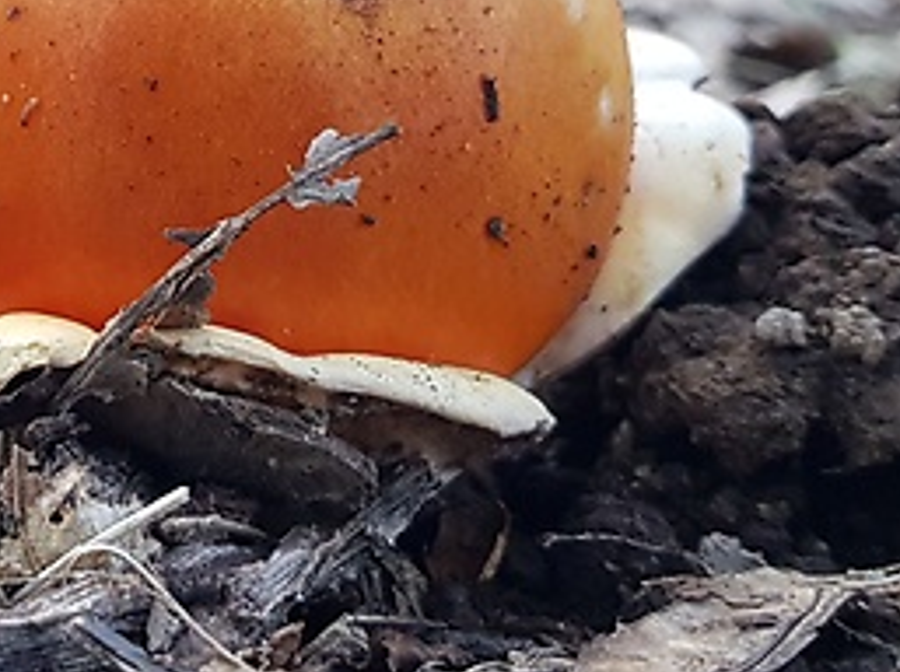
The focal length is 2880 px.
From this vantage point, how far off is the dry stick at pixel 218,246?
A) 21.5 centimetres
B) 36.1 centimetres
A
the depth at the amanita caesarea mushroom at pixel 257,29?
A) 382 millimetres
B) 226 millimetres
B
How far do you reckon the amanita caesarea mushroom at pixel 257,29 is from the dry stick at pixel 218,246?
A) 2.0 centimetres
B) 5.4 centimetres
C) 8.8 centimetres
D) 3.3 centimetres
A
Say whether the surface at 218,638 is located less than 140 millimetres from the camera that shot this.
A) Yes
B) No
B
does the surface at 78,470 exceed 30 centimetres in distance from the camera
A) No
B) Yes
A
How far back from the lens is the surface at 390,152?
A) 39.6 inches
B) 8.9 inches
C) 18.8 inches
B
